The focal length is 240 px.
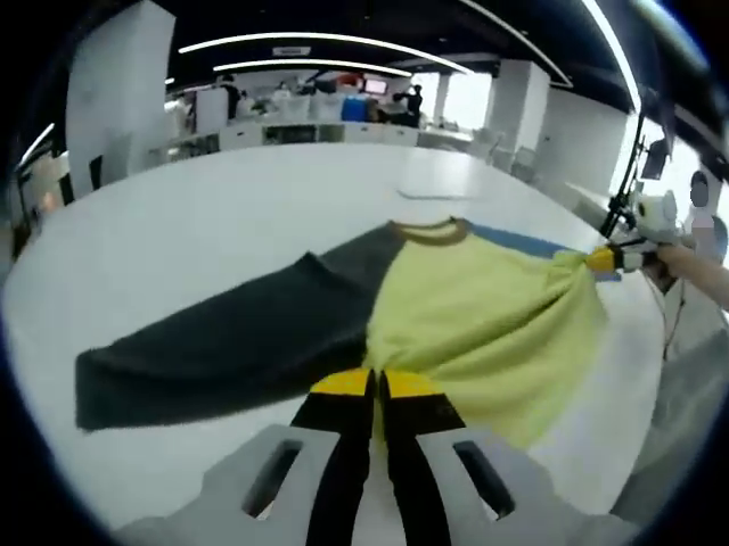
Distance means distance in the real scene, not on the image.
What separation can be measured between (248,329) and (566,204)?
5.258 m

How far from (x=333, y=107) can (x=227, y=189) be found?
81.24 inches

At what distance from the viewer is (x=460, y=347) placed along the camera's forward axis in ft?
0.499

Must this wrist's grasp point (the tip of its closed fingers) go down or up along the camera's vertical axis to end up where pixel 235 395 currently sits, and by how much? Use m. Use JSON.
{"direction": "down", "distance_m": 0.040}

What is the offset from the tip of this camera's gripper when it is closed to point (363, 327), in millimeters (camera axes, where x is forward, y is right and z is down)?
(70, -6, -1)

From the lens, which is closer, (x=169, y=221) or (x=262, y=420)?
(x=262, y=420)

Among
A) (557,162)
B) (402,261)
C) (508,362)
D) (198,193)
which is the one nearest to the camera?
(508,362)

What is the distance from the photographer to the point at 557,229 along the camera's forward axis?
1.621ft

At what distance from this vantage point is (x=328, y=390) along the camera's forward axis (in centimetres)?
9.0

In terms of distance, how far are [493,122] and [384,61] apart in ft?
13.811

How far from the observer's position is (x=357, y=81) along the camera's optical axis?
5.628 m

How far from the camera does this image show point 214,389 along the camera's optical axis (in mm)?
130

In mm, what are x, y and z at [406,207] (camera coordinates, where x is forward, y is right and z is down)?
(422, 57, -107)

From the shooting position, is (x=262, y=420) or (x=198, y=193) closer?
(x=262, y=420)

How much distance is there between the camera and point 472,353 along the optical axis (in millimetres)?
151

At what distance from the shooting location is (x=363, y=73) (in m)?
5.544

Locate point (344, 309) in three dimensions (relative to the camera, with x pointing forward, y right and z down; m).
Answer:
(0.211, -0.026, 0.038)

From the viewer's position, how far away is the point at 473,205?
0.494m

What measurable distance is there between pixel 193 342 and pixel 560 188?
5.384m

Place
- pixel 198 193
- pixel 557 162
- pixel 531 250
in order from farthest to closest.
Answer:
pixel 557 162, pixel 198 193, pixel 531 250

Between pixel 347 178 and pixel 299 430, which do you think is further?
pixel 347 178

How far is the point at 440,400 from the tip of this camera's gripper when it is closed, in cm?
5.2

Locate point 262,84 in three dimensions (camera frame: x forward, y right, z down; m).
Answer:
(4.795, -3.140, -5.130)

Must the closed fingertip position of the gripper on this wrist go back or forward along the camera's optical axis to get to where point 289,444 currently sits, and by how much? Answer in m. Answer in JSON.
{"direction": "back", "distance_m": 0.069}

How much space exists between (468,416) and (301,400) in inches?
4.34

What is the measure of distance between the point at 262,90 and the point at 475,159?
688.3 cm

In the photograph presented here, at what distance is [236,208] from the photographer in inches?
13.85
